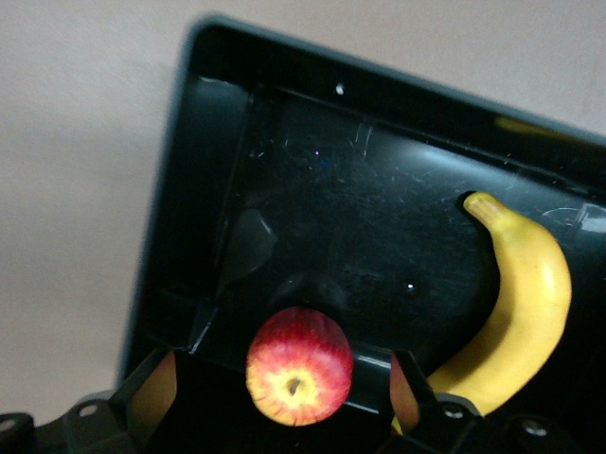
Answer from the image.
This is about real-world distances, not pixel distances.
- Measure the straight-line distance from point 292,170 to point 60,364.
- ~0.261 meters
- Check: point 569,291 nearer than 0.5 meters to camera? (Y/N)
- Y
- Point 60,364 — depth?
- ~0.313 meters
- Taking depth into account, what's the distance between point 569,291 and point 106,83?
- ~0.341 meters
